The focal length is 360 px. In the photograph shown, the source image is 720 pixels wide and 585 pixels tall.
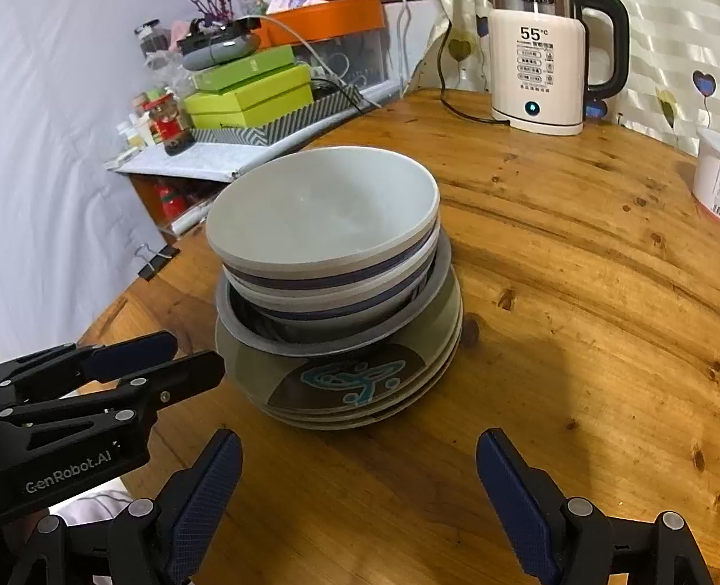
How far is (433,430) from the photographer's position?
17.6cm

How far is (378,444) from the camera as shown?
0.578 feet

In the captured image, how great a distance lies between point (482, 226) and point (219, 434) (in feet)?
0.845

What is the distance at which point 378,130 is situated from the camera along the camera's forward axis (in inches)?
18.91

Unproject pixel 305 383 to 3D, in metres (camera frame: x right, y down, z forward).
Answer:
(-0.028, 0.046, 0.177)

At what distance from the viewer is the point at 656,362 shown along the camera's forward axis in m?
0.170

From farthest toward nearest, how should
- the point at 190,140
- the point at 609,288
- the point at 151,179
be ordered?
the point at 151,179 > the point at 190,140 > the point at 609,288

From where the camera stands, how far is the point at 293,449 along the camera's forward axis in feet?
0.597

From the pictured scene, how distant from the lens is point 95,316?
96.0 centimetres

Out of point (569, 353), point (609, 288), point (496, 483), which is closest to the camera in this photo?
point (496, 483)

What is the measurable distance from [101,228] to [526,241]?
1146mm

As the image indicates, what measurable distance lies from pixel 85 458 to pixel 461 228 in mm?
290

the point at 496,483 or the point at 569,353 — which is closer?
the point at 496,483

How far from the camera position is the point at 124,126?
0.818m

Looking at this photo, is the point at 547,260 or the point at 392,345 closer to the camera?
the point at 392,345

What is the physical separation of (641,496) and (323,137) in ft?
1.769

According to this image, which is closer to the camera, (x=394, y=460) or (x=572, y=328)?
(x=394, y=460)

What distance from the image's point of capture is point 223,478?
9.0cm

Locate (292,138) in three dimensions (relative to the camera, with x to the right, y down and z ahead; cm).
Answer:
(-10.9, -25.5, 54.6)

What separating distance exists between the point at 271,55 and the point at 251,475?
61.8 cm

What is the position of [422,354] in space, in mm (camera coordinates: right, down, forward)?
(31, 30, 173)

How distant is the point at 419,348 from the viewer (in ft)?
0.578

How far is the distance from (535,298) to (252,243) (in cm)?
18.3
